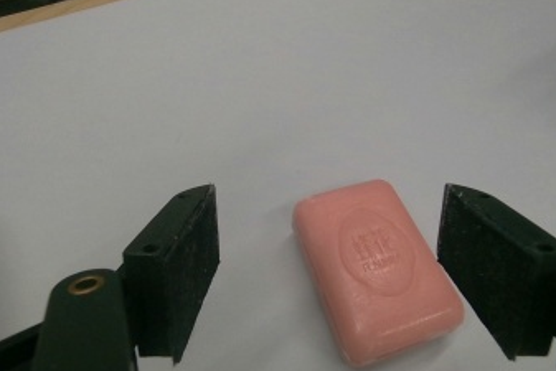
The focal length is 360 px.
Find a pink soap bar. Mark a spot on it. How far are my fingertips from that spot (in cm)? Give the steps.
Where the fingertips would meet: pixel (322, 211), depth ~ 11.4 cm
Pink soap bar: pixel (390, 299), depth ~ 14.3 cm
Forward = object depth - fingertip depth = 14.3 - 11.4 = 2.9 cm
Right of the fingertips ~ 3.0 cm
Down from the fingertips ~ 3.7 cm
Straight-line distance = sqrt(forward**2 + right**2 + down**2) = sqrt(2.9**2 + 3.0**2 + 3.7**2) = 5.6 cm
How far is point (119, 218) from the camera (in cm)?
19.4
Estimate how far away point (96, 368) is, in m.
0.048
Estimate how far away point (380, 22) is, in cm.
32.3
